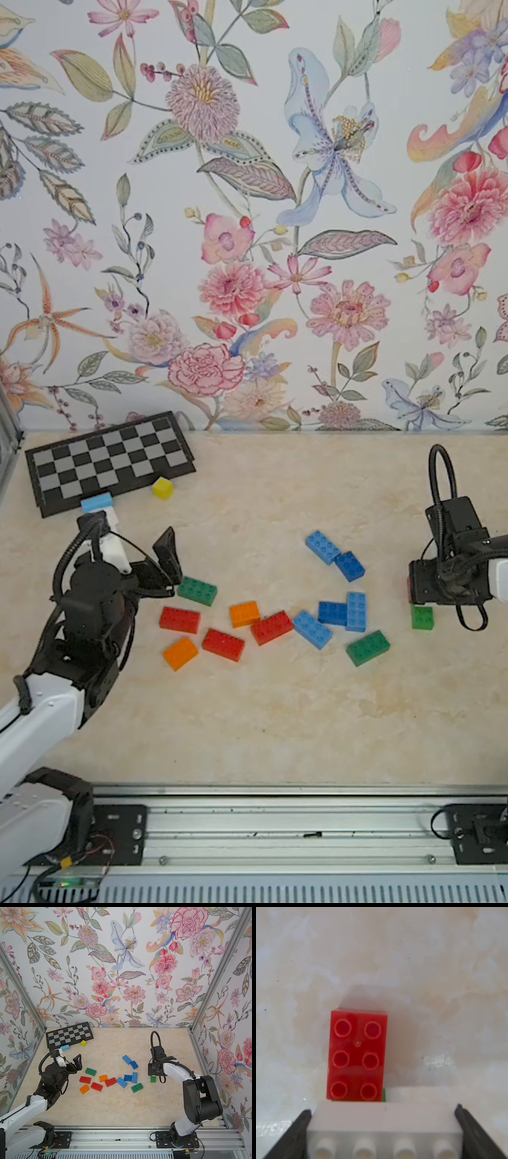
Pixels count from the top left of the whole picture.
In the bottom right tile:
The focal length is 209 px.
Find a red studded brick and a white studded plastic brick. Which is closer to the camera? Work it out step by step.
Red studded brick: pixel (359, 1056), depth ≈ 11.9 cm
White studded plastic brick: pixel (383, 1137), depth ≈ 7.6 cm
Compare the depths: 7.6 < 11.9
Closer to the camera: white studded plastic brick
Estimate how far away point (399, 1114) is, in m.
0.09
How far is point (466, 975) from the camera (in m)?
0.14
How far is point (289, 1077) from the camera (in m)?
0.14
